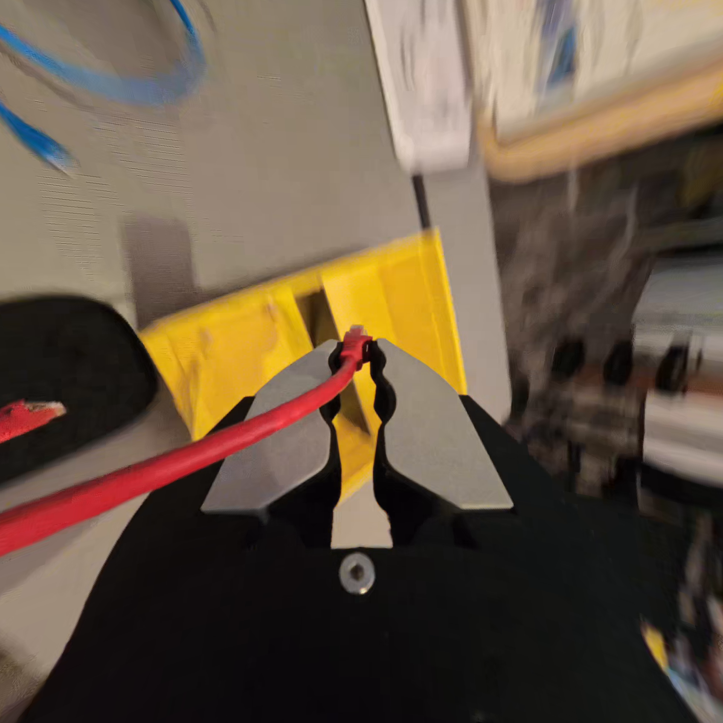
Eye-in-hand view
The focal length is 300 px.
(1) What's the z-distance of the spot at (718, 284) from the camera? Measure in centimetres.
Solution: 310.0 cm
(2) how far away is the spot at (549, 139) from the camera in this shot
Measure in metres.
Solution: 0.292 m
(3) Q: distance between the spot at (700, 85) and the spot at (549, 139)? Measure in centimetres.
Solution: 10.0 cm
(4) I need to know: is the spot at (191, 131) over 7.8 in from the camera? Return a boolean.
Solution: True
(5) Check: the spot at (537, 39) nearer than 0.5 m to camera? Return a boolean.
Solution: True
